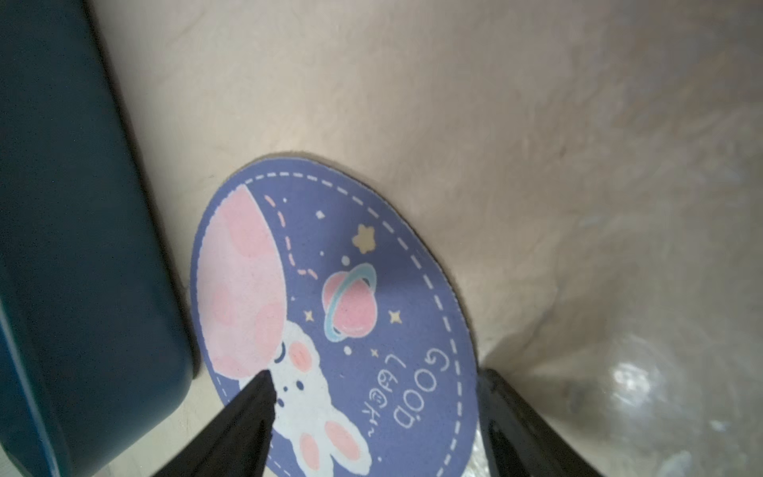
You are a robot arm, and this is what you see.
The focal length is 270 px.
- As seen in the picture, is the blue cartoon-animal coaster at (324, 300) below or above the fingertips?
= above
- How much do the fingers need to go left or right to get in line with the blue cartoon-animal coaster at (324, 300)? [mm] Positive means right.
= -22
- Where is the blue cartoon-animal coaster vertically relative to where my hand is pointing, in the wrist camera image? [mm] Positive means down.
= -17
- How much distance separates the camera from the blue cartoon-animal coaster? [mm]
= 110
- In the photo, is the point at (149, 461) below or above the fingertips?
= below
